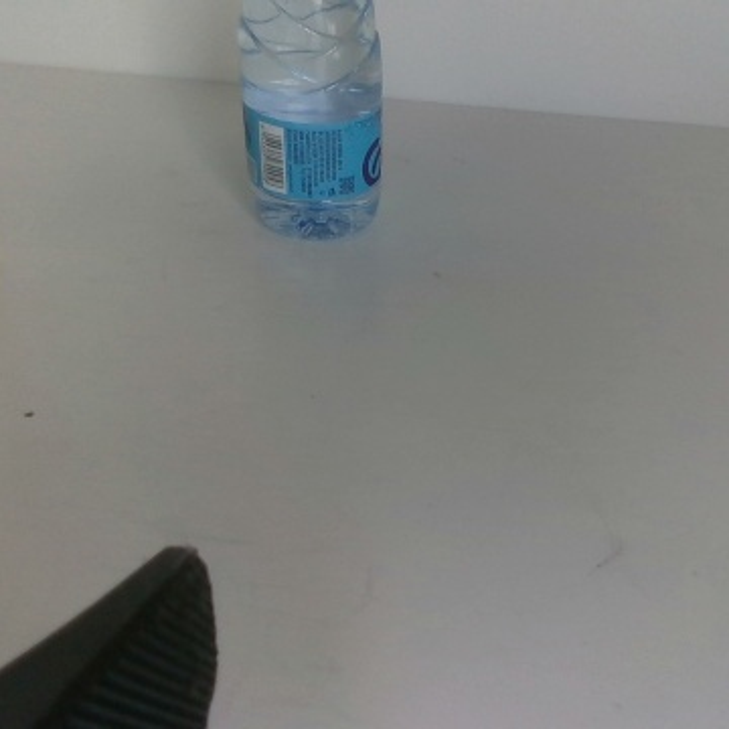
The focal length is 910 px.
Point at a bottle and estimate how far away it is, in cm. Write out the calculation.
Location: (308, 39)
Edge pixels: (244, 119), (379, 119)
Span in the image = 379 - 244 = 135 px
Physical span ≈ 6.4 cm
Distance = focal length × physical span / span in the image = 910 × 6.4 / 135 = 43.1 cm
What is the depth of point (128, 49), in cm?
61.0
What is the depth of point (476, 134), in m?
0.592
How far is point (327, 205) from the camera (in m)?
0.445
